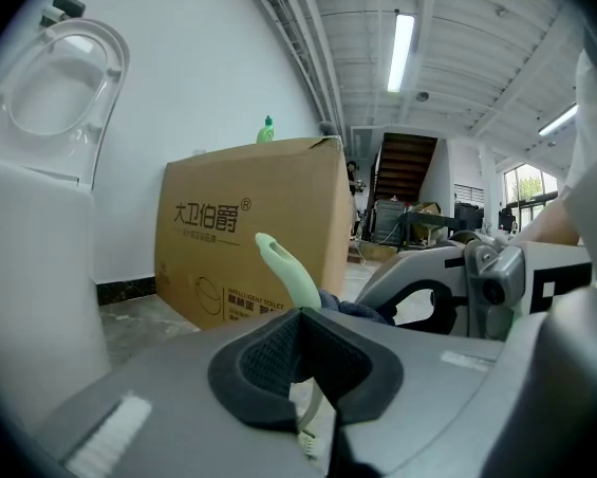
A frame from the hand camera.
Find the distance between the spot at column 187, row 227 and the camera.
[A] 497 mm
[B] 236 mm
[A] 497 mm

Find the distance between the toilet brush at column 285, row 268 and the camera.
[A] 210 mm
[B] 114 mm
[B] 114 mm

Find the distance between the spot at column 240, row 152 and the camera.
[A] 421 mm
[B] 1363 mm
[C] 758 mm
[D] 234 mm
[A] 421 mm

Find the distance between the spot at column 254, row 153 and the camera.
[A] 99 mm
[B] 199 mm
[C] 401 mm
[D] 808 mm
[C] 401 mm

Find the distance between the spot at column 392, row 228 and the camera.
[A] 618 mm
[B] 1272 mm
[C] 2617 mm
[C] 2617 mm

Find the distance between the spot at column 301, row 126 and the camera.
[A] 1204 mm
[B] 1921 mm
[B] 1921 mm

